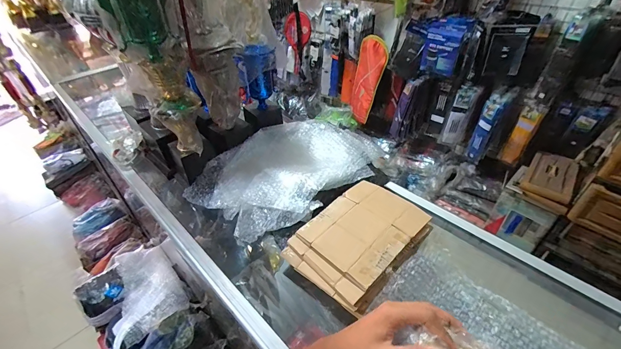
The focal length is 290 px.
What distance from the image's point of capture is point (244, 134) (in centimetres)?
73.5

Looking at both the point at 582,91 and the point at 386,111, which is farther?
the point at 386,111

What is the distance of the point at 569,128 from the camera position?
4.829ft

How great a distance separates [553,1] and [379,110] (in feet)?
3.394

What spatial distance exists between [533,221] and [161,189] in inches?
65.47

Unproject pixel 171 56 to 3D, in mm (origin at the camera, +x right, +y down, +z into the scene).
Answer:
(-257, -219, 545)

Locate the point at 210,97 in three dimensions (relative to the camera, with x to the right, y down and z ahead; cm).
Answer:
(-21.7, -16.7, 64.0)

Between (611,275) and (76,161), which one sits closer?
(611,275)

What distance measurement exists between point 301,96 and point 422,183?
135.3 centimetres

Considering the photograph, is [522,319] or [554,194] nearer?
[522,319]

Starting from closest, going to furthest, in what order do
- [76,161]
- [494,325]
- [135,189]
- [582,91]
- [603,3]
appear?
[494,325]
[135,189]
[603,3]
[582,91]
[76,161]

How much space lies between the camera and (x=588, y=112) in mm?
1400

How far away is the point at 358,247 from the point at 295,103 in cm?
240.1

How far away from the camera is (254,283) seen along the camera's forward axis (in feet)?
2.202

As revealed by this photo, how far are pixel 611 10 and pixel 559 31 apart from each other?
0.178m

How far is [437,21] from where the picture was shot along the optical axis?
1591 millimetres

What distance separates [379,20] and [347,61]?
33.8 cm

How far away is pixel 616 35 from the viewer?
3.954 feet

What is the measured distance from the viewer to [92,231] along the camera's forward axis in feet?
5.832

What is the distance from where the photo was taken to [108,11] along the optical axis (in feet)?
1.618

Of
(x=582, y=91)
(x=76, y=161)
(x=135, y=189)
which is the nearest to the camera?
(x=135, y=189)

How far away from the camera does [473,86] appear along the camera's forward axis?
165.2cm

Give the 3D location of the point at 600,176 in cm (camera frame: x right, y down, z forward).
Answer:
(115.4, 0.7, 117.2)
